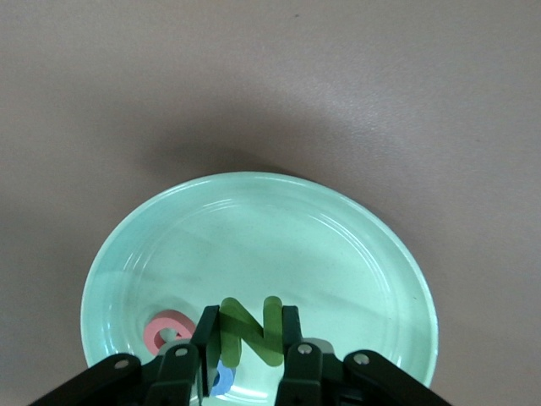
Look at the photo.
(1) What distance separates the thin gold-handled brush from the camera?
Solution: not in view
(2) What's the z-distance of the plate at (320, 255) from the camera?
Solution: around 18.7 centimetres
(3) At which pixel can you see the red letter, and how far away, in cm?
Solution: (165, 332), 20.5 centimetres
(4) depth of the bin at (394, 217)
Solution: not in frame
